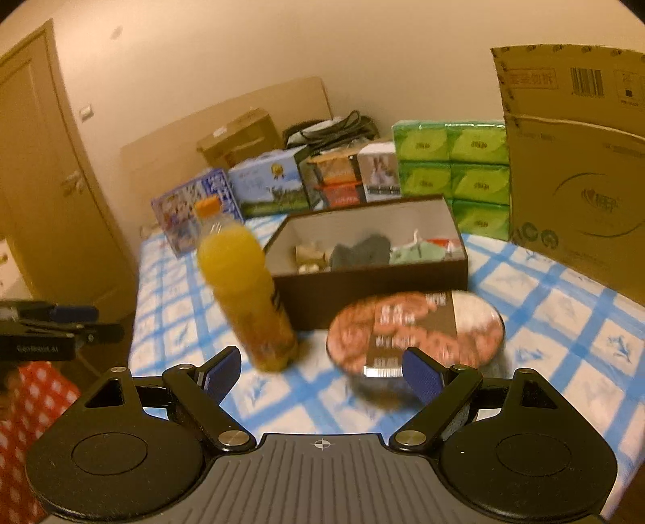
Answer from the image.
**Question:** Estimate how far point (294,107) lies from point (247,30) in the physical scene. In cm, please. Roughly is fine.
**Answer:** 65 centimetres

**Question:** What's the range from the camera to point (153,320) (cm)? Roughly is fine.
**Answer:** 68 centimetres

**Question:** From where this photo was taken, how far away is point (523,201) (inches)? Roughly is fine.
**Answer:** 19 inches

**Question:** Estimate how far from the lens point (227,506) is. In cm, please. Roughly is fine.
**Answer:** 4 centimetres

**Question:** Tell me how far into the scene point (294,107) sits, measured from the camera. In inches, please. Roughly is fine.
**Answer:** 68 inches

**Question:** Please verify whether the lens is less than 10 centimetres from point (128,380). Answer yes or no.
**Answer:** yes

